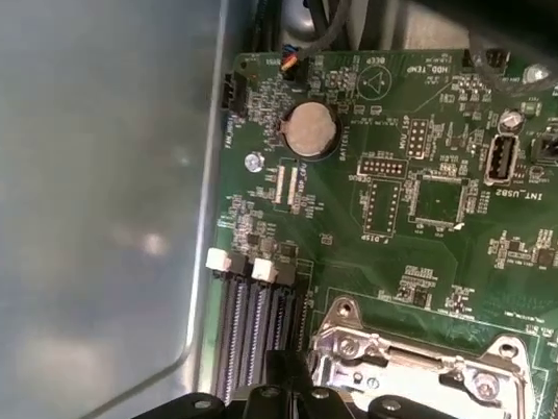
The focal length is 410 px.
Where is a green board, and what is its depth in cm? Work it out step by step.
Pixel: (396, 215)
Edges: (366, 323), (462, 51)
Size in the image = √((462 − 366)² + (323 − 51)²) = 288 px
Actual size ≈ 9.9 cm
Distance from the camera = focal length × actual size / size in the image = 410 × 9.9 / 288 = 14.1 cm
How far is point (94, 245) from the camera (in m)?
0.13
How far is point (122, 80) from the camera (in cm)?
12.5
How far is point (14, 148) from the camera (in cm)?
9.9
